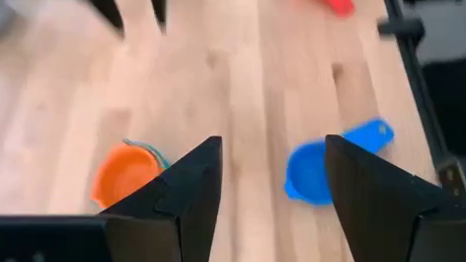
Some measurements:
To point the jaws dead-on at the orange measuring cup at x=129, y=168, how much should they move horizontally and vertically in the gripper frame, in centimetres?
left by 13.8 cm; down by 14.4 cm
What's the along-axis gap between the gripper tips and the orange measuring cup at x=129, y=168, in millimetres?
about 212 mm
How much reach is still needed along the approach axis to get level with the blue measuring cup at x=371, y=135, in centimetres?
about 22.1 cm
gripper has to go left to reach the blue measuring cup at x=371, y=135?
no
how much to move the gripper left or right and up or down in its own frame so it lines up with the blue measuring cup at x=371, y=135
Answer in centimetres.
right by 13.2 cm; down by 10.7 cm
